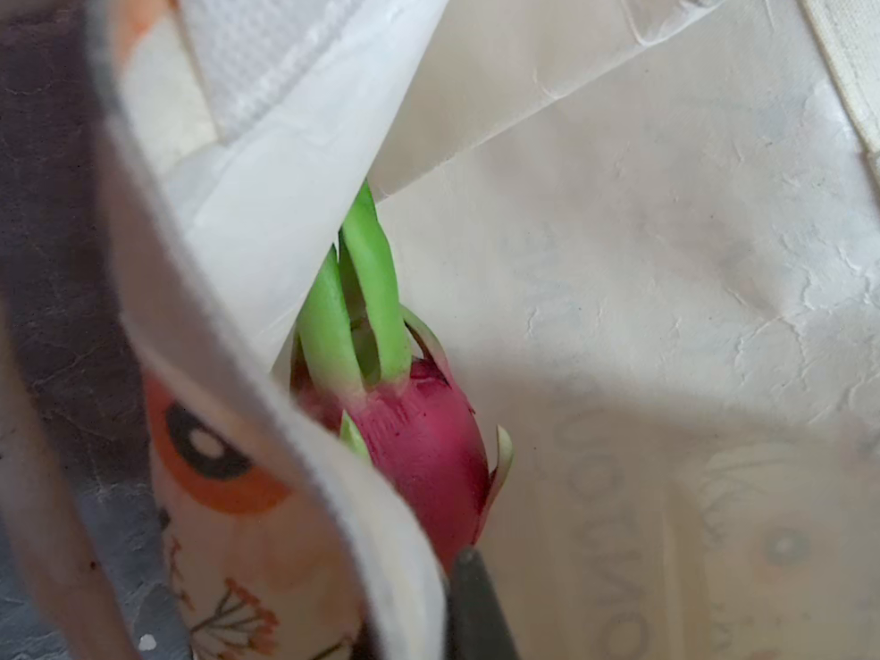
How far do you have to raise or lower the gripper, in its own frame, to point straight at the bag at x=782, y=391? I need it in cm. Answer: The gripper should go 7.8cm down.
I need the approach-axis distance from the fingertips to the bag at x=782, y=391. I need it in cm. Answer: 13.6cm.
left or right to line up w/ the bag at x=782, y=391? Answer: That's right.
